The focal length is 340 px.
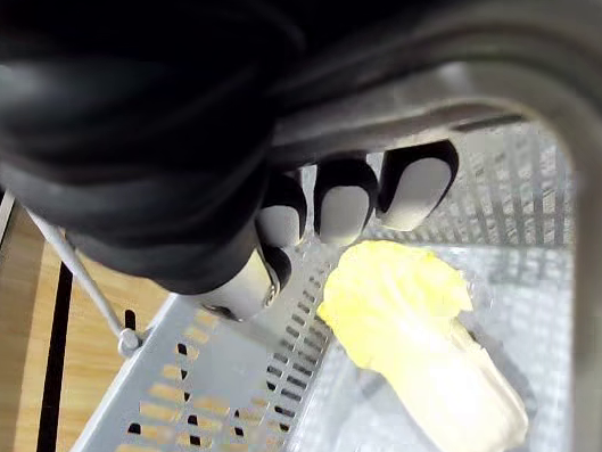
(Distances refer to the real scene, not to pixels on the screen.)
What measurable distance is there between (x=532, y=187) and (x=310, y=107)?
0.230 m

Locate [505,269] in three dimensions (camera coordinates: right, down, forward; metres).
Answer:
(0.164, 0.035, 0.288)

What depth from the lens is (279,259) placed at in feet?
0.386

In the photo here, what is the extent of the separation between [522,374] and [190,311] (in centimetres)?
23.3

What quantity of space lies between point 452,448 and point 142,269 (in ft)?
0.799

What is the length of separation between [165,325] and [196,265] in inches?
5.60

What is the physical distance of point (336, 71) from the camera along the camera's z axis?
63mm

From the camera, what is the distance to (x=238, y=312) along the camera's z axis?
0.346ft

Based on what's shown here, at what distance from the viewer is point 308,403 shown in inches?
12.09

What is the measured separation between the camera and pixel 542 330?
0.257 meters

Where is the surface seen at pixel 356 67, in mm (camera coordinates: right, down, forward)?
(10, -28, 63)

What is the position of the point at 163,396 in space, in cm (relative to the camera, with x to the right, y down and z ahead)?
(-8.1, 10.1, 19.3)

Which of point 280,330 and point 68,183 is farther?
point 280,330

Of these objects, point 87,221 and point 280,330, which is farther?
point 280,330

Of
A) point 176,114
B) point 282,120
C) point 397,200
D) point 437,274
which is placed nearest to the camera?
point 176,114

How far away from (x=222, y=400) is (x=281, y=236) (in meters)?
0.176

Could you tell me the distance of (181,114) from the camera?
0.167 ft

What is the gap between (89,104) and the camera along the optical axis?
44 mm

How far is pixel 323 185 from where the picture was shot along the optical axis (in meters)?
0.100

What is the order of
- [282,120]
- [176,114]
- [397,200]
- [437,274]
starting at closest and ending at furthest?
1. [176,114]
2. [282,120]
3. [397,200]
4. [437,274]

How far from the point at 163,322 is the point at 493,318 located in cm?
24.3

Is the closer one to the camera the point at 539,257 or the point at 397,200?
the point at 397,200

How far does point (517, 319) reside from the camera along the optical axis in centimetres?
26.8
